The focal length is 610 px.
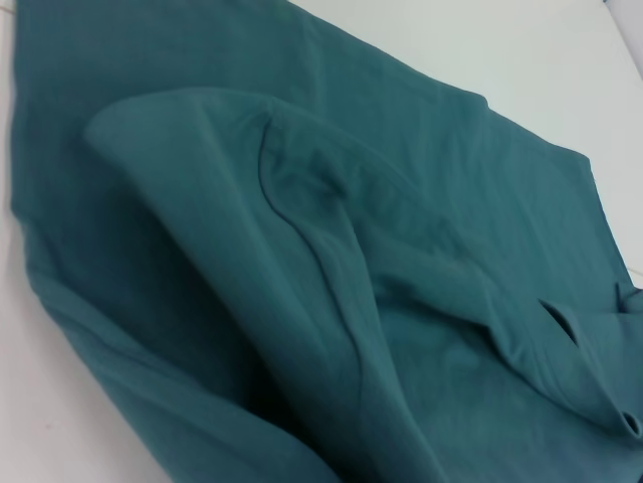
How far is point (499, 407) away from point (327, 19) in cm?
28.5

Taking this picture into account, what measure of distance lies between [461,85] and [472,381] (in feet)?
0.922

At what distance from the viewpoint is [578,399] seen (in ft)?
1.301

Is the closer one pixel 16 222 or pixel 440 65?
pixel 16 222

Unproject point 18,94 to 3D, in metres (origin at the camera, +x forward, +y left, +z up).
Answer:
(0.256, 0.123, 0.063)

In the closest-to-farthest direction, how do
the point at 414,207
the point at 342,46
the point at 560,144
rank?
the point at 414,207
the point at 342,46
the point at 560,144

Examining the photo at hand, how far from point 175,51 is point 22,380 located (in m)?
0.192

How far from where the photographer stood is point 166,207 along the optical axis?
250 millimetres

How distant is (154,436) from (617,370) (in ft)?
1.209

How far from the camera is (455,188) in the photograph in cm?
44.0

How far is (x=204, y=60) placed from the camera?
0.336m

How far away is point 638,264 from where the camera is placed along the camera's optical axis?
587 millimetres

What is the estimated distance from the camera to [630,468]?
1.336 feet

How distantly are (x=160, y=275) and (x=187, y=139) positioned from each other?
0.193 ft

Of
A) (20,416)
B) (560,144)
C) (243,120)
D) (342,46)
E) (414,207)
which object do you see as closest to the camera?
(20,416)

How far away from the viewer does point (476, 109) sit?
1.693ft

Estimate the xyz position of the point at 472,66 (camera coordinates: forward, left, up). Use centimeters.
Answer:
(56.0, -14.3, 16.2)

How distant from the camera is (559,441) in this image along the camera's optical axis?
0.372 meters

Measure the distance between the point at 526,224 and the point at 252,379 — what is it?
30.1 cm

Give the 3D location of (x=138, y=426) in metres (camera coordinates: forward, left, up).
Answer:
(0.221, 0.063, -0.065)

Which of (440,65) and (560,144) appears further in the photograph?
(560,144)

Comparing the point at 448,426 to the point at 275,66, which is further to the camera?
the point at 275,66

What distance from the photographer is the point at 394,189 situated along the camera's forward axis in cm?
36.6
